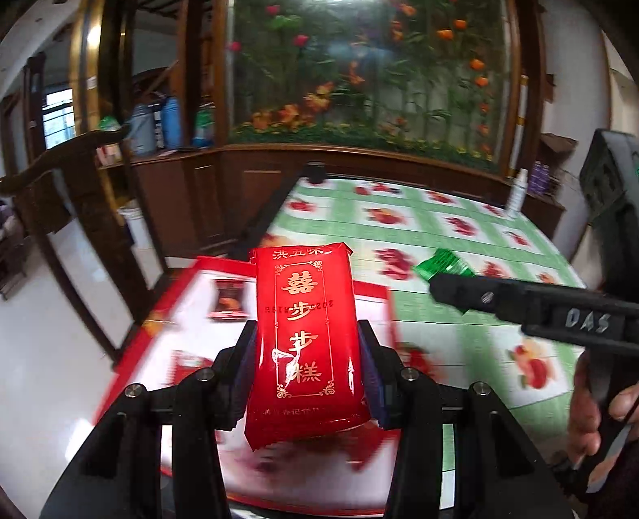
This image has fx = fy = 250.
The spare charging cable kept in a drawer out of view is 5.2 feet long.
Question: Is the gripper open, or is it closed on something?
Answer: closed on something

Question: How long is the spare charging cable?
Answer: 5.2 feet

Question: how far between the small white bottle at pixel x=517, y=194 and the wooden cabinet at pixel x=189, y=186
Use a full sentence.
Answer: The small white bottle at pixel x=517, y=194 and the wooden cabinet at pixel x=189, y=186 sit about 1587 mm from each other.

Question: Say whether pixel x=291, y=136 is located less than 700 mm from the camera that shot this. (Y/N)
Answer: N.

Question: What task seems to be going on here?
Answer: A gripper is moving a red snack packet above a red-rimmed tray on a table.

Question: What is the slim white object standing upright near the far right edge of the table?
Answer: a small white bottle

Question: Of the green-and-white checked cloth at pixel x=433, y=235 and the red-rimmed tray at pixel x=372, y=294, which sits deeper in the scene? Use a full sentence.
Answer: Of the green-and-white checked cloth at pixel x=433, y=235 and the red-rimmed tray at pixel x=372, y=294, the more remote from the camera is the green-and-white checked cloth.

